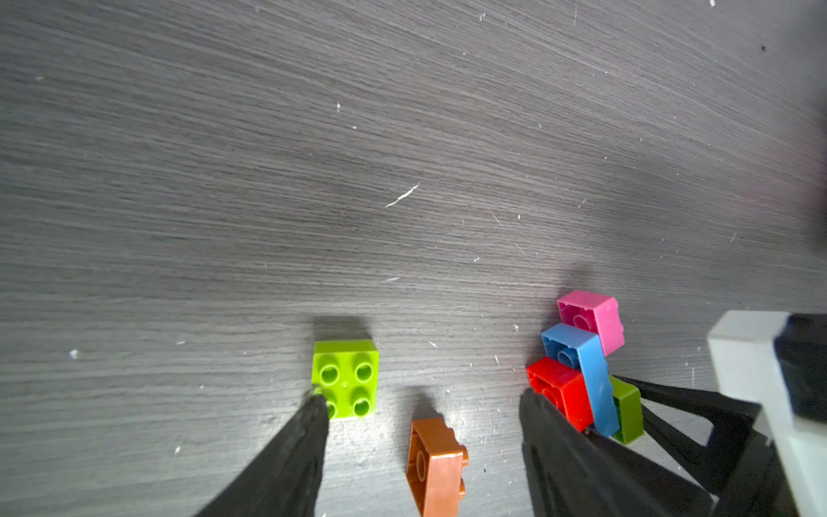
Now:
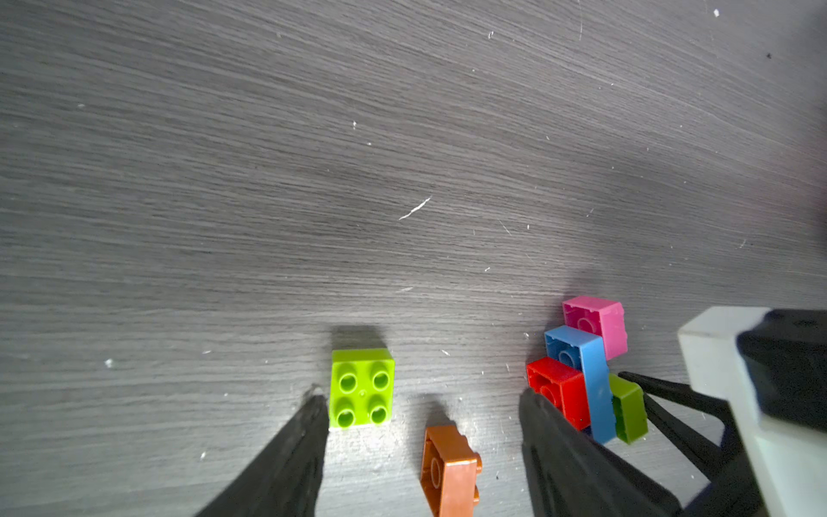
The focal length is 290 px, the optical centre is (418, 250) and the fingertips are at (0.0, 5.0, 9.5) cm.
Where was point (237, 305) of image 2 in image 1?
[213, 294]
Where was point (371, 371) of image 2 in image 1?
[353, 362]
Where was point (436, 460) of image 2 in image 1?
[422, 453]
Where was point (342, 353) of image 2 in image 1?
[324, 344]
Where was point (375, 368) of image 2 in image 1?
[358, 360]
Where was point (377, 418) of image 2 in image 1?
[360, 411]
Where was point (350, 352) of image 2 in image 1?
[333, 343]
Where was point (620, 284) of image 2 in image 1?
[611, 277]
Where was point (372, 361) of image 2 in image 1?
[355, 352]
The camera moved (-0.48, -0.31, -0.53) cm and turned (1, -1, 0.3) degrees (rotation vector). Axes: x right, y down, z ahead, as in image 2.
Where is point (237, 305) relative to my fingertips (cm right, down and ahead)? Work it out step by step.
Match in image 1: (213, 294)
Lens distortion: small
Corrected for the turn = (213, 294) rotated by (-1, 1, -0.3) degrees = (220, 300)
Parallax in x = 220 - 237 = -17 px
Pixels from centre = 220 - 418 = -198 px
Depth = (focal length × move right - pixels from centre × move ahead) / parallax = (290 × (-0.48) - (-198) × (-0.53)) / (-17) = (-139.2 - 104.94) / (-17) = -244.14 / (-17) = 14.4 cm
Right of the camera = (x - centre x) × depth / focal length = (237 - 418) × 14.4 / 290 = -9.0 cm
Down from the camera = (y - centre y) × depth / focal length = (305 - 250) × 14.4 / 290 = 2.7 cm
Offset = (right, down, depth) - fingertips = (-9.0, 2.7, 14.4) - (0.0, 5.0, 9.5) = (-9.0, -2.3, 4.9) cm
Between the fingers? no
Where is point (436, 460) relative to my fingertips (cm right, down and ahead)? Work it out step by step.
Match in image 1: (422, 453)
Lens distortion: small
Corrected for the turn = (422, 453) rotated by (-1, 1, -0.3) degrees = (428, 461)
Parallax in x = 428 - 436 = -8 px, too small to triangulate
Depth by eye ≈ 15.9 cm
Right of the camera ≈ 1.0 cm
Down from the camera ≈ 10.8 cm
Offset = (right, down, depth) - fingertips = (1.0, 10.8, 15.9) - (0.0, 5.0, 9.5) = (1.0, 5.8, 6.4) cm
Between the fingers? no
